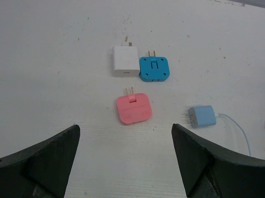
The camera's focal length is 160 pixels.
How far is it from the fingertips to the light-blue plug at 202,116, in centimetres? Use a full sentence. From the end effector fingertips to the light-blue plug at 202,116 it is 22 cm.
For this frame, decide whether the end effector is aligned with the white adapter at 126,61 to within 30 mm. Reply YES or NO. NO
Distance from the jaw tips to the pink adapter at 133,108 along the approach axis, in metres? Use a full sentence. The pink adapter at 133,108 lies ahead of the gripper tips, along the gripper axis, by 0.12 m.
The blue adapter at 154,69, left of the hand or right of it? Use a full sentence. To reach the blue adapter at 154,69, the hand has to go right.
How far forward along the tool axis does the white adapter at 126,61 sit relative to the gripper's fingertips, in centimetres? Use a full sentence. Measured along the approach axis, the fingertips are short of the white adapter at 126,61 by 19 cm.
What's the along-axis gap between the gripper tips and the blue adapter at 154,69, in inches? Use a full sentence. For the fingertips to be even with the blue adapter at 154,69, the arm must advance 8 in.
